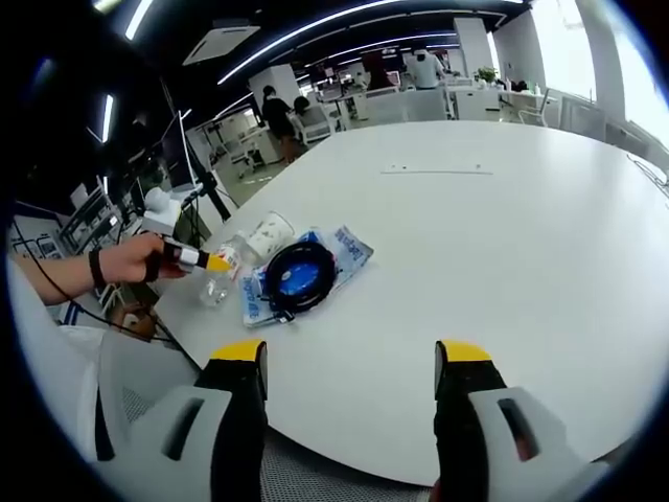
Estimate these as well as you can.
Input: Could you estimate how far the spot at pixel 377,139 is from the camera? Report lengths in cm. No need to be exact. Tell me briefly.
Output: It's roughly 83 cm from the lens.
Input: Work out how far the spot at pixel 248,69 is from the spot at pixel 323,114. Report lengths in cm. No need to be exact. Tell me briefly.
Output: Around 349 cm, point to point.
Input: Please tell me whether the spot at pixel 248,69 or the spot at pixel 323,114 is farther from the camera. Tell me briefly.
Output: I'd go with the spot at pixel 248,69.
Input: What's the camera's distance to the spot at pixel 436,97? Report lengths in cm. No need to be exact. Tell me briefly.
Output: Looks like 91 cm.
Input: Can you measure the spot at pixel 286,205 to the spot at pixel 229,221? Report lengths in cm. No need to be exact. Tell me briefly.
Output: It's about 22 cm.
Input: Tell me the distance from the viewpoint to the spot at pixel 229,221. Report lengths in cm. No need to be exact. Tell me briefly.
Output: About 63 cm.
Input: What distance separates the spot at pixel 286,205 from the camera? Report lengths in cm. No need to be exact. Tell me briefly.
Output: 57 cm, roughly.
